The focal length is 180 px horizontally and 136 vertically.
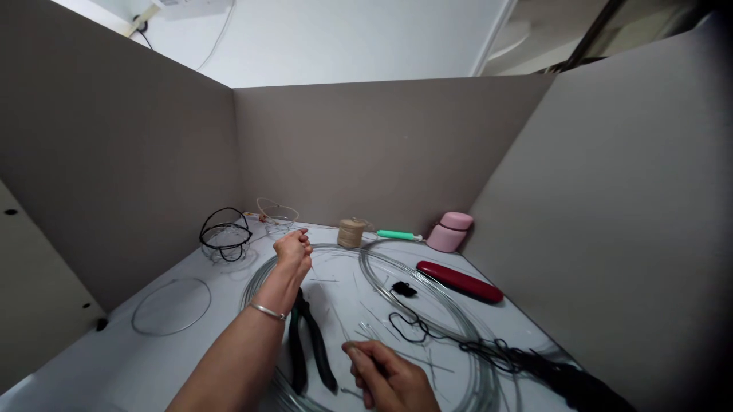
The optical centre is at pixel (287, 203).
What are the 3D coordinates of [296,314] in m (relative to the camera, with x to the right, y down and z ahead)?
(0.017, 0.281, 0.346)

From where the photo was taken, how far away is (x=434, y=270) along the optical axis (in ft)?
1.573

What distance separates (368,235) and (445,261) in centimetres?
22.9

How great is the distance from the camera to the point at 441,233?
591 mm

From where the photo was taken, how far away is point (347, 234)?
57.5 cm

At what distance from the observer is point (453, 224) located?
1.858ft

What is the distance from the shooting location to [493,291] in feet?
1.324

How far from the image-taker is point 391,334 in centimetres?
32.9

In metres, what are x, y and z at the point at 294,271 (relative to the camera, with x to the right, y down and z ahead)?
(0.011, 0.144, 0.291)

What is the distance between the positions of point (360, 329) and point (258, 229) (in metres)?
0.477

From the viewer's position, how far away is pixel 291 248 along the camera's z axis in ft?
1.038

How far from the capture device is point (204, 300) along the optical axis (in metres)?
0.385

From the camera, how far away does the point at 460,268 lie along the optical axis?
52.1cm

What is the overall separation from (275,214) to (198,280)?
1.229ft

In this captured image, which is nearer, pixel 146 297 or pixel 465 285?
pixel 146 297

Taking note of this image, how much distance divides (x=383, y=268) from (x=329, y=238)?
0.194m

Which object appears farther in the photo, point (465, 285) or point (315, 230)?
point (315, 230)

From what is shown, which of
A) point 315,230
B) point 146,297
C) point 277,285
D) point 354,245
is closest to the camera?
point 277,285

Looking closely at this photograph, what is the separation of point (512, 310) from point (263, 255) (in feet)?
1.954

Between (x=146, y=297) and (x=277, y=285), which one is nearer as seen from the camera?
(x=277, y=285)

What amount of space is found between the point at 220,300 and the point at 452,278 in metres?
0.552

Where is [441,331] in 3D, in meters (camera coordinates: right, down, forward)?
(0.277, 0.307, 0.327)

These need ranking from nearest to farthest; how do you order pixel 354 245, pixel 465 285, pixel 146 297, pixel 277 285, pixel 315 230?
pixel 277 285, pixel 146 297, pixel 465 285, pixel 354 245, pixel 315 230
